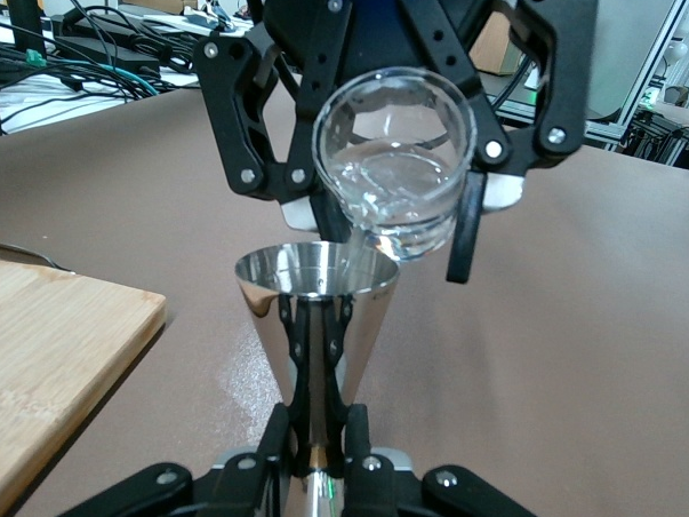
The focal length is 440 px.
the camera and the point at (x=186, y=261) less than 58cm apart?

yes

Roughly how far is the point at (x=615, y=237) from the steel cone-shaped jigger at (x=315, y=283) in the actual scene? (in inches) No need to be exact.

Estimated: 22in.

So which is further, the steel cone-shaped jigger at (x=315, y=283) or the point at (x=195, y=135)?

The point at (x=195, y=135) sits farther back.

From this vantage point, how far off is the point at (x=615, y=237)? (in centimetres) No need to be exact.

Around 57cm.

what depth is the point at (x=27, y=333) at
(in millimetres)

It's about 222mm away.

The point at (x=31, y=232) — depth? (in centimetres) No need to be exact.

The point at (x=31, y=232) sits about 33cm away.

